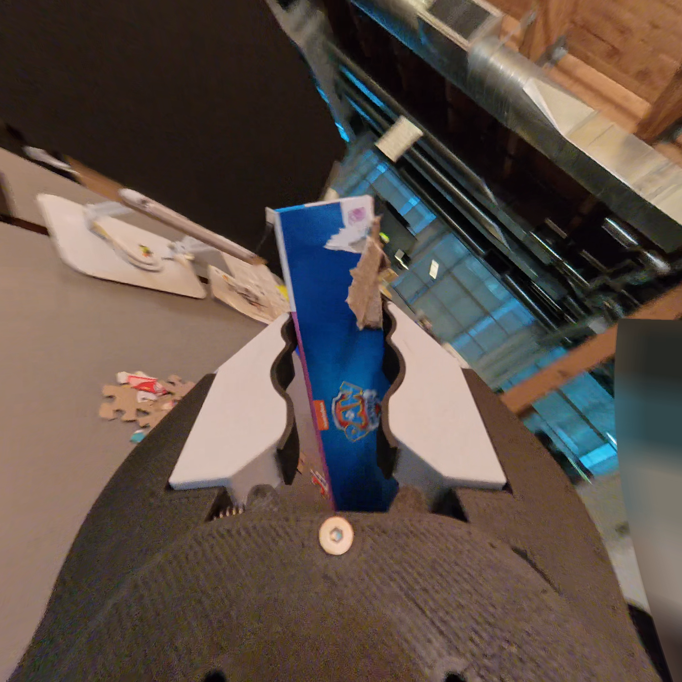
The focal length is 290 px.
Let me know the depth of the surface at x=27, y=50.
9.4 in.
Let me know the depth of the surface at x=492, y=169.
174.1 in.
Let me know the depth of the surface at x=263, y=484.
2.6 in.
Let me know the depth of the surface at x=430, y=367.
3.8 in.
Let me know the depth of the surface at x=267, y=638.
1.6 in.
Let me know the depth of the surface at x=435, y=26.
96.7 in.
